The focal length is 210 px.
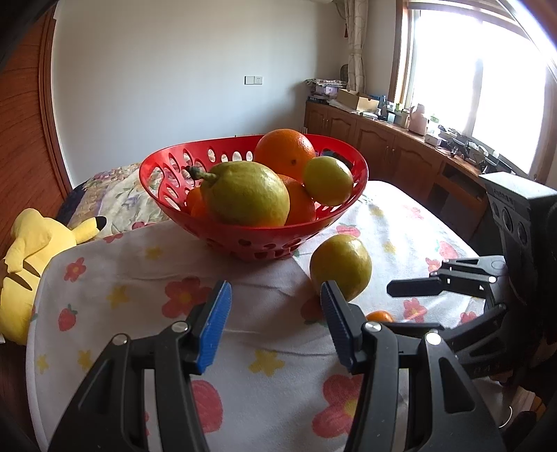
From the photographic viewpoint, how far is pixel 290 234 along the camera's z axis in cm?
15.3

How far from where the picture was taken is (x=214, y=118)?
1.725 meters

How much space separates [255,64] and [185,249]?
2004mm

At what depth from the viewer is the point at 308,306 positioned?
19.2 centimetres

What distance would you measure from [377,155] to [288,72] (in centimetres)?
120.8

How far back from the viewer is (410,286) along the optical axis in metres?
0.165

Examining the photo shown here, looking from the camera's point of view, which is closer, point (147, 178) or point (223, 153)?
point (147, 178)

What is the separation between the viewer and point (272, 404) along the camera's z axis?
0.120 metres

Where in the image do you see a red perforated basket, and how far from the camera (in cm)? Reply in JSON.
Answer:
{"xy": [167, 156], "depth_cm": 22.8}

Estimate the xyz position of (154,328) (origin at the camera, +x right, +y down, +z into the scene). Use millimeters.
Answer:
(-111, 89, 157)

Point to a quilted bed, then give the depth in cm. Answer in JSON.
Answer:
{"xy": [115, 194], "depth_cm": 77.0}

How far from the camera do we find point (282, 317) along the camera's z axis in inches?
7.15

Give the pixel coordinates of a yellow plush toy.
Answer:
(31, 250)

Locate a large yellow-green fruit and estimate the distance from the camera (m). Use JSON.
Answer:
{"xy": [341, 266], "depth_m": 0.162}

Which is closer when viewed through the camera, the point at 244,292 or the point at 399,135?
the point at 244,292

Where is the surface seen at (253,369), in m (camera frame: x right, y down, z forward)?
(-0.018, 0.109, 0.143)

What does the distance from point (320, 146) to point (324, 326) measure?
23.4 cm

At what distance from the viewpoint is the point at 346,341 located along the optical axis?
72 mm

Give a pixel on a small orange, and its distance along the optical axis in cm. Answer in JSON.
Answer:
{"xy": [380, 315], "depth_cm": 15.3}

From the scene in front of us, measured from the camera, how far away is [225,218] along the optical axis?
0.447 ft

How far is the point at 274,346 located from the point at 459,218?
167.3 centimetres

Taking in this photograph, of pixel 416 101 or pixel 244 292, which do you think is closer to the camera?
pixel 244 292
